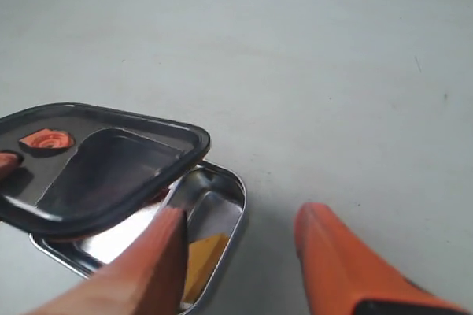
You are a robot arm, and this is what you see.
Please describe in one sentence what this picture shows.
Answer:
Two orange-red gripper fingers are positioned above a pale surface, beside a metal container with a yellow item inside and a dark lid held partly over it.
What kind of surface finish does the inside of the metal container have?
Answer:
Smooth and shiny
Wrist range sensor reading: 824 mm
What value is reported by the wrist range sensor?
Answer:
824 mm
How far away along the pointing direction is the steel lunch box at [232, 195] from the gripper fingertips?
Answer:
0.28 m
